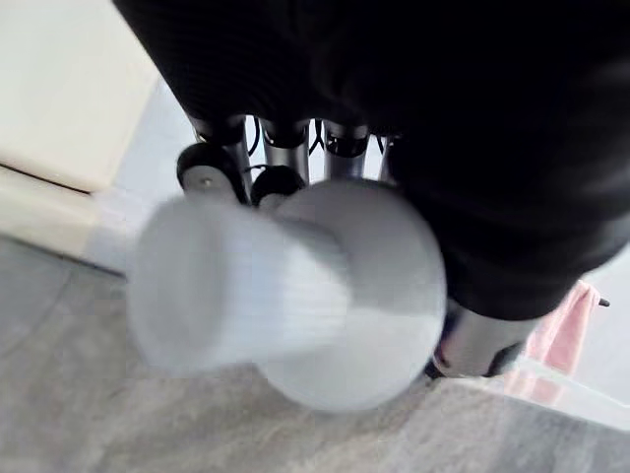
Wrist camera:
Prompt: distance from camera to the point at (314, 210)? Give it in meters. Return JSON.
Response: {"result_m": 0.074}

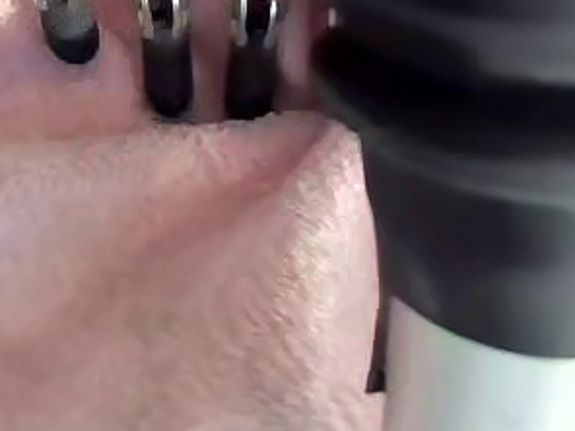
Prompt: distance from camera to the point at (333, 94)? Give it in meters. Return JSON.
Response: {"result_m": 0.068}

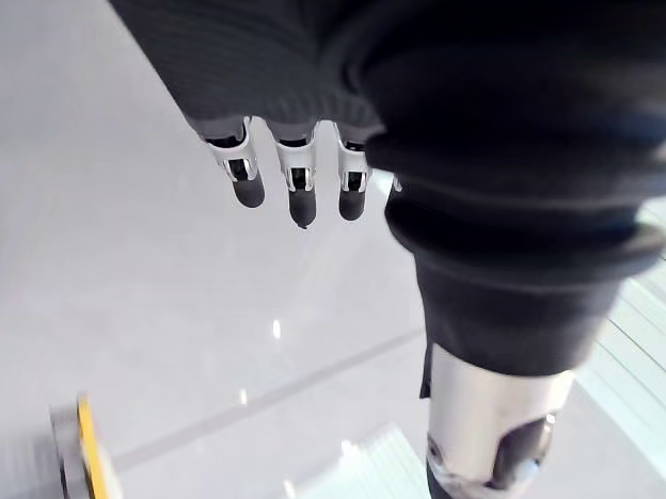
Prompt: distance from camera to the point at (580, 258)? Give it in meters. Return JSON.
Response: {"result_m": 0.082}

